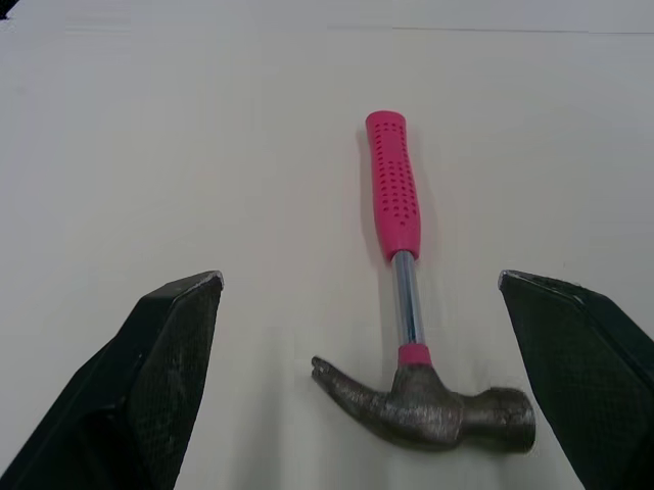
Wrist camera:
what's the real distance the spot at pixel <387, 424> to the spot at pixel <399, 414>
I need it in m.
0.005 m
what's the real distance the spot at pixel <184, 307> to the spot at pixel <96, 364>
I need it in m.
0.019 m
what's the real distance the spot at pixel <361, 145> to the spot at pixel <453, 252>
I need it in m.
0.086 m
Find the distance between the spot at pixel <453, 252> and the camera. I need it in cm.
18.9 cm
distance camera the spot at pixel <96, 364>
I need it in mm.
61 mm
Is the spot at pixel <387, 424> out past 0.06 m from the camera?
yes
